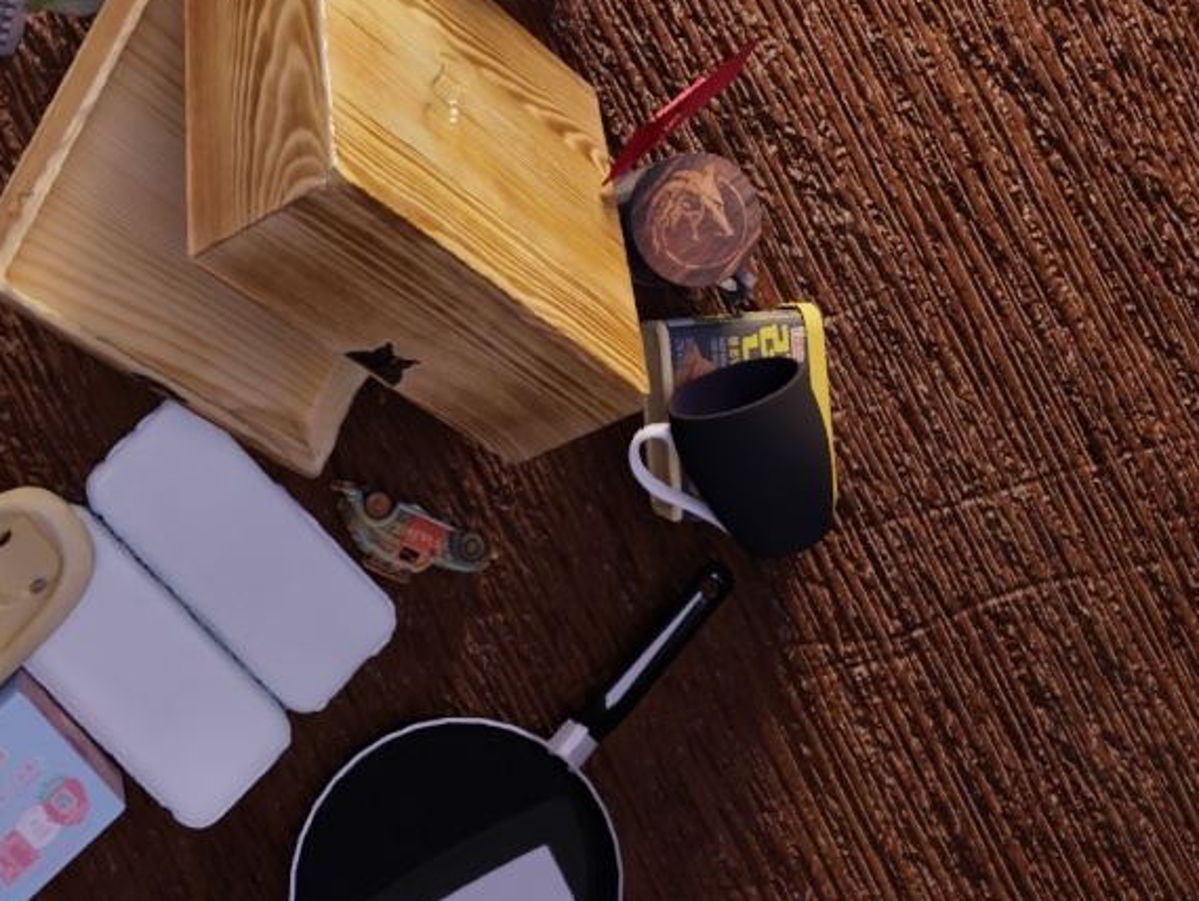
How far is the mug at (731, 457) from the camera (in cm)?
113.9
